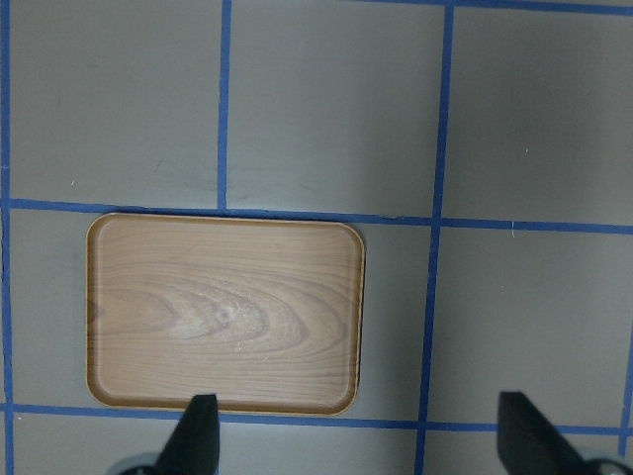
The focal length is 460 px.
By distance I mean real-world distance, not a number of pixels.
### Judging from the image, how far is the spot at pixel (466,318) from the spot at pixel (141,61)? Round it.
47 cm

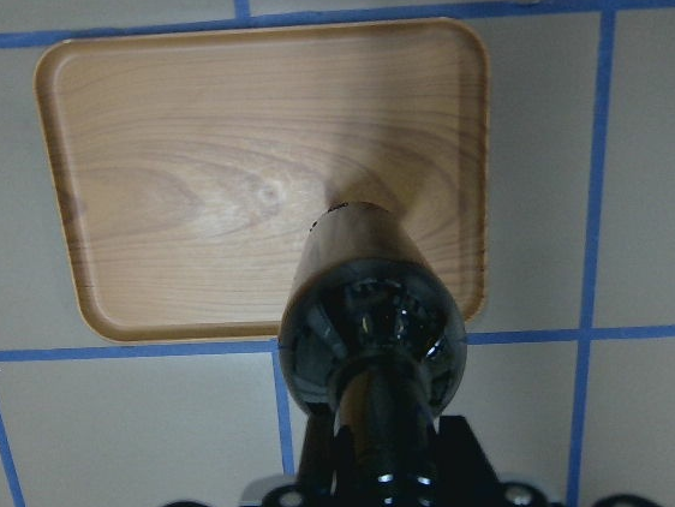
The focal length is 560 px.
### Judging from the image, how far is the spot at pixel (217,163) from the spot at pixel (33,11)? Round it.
16 cm

